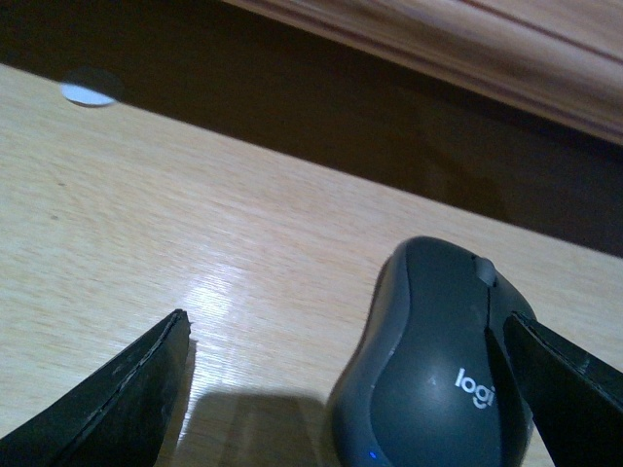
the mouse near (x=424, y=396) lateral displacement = 0.9 inches right
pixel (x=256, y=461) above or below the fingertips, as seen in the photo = below
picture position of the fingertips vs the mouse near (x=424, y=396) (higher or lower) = higher
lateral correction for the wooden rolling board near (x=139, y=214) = 2.9 inches left
